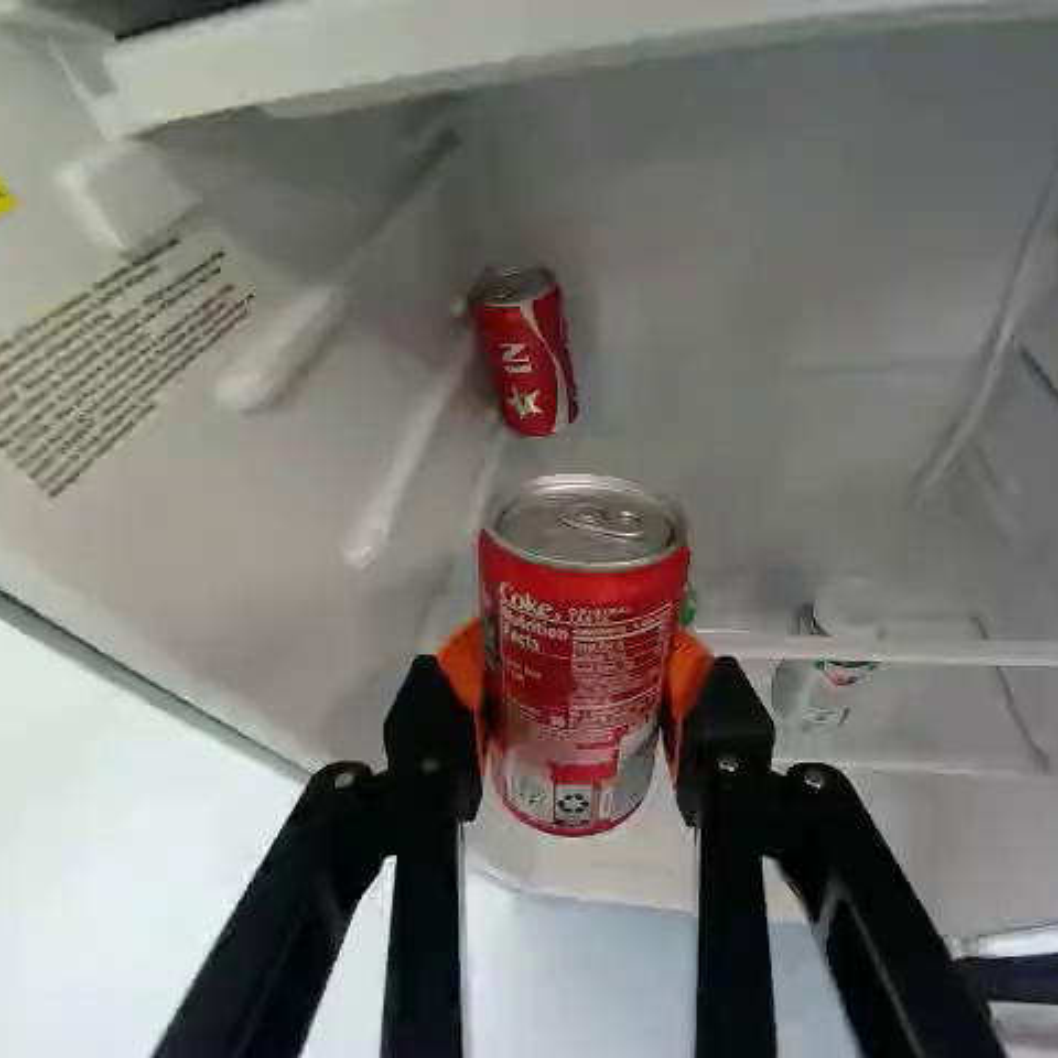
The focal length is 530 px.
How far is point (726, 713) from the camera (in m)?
0.135
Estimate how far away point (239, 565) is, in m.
0.171
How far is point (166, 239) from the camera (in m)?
0.142
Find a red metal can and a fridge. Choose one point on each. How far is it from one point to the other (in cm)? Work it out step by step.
Red metal can: pixel (583, 552), depth ≈ 13.6 cm
Fridge: pixel (904, 265), depth ≈ 36.4 cm
Offset in the image plane ≈ 30.7 cm
Depth offset = 36.4 - 13.6 = 22.8 cm
Total distance = sqrt(offset in the image plane^2 + depth offset^2) = sqrt(30.7^2 + 22.8^2) = 38.2 cm
